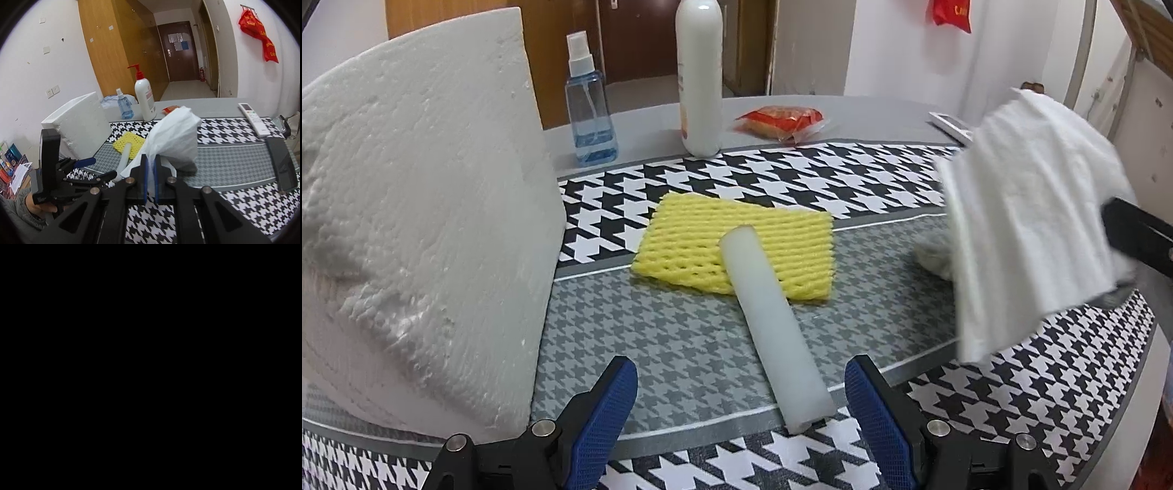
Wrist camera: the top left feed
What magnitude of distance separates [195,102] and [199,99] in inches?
1.43

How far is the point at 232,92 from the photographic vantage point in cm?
113.7

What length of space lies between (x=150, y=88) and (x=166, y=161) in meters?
0.301

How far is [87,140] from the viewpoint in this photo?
0.298 metres

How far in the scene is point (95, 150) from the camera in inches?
12.77

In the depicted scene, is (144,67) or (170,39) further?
(170,39)

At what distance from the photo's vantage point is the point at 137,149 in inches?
11.16

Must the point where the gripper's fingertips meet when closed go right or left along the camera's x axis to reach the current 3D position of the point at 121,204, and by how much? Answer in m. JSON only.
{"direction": "left", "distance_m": 0.018}

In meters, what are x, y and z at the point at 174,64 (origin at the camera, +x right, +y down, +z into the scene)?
(0.796, -2.039, 3.223)

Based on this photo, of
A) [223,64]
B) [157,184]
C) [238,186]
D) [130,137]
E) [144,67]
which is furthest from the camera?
[144,67]

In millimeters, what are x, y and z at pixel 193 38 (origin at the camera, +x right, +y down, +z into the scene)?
(1308, -2709, 2507)

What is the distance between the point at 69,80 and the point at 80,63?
32.3 centimetres

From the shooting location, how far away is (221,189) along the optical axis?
156mm

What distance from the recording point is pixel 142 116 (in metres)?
0.452

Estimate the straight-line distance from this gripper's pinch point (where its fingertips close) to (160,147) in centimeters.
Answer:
1.8

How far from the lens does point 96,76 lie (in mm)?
1479

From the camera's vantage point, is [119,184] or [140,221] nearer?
[119,184]

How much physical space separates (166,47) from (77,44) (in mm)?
2805

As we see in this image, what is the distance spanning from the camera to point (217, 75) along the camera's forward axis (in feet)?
6.917

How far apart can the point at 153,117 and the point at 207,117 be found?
188 mm

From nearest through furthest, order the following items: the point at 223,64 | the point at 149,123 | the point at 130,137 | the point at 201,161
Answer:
1. the point at 201,161
2. the point at 130,137
3. the point at 149,123
4. the point at 223,64

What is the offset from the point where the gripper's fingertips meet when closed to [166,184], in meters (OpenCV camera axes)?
(0.011, 0.005, -0.052)

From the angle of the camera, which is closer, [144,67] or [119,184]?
[119,184]

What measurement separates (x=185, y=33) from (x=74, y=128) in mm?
3838

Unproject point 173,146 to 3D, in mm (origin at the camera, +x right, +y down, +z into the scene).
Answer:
(27, 21, 129)

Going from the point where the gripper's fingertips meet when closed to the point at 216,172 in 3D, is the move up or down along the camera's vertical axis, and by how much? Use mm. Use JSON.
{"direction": "down", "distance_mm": 52}

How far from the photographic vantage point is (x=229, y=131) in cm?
26.6
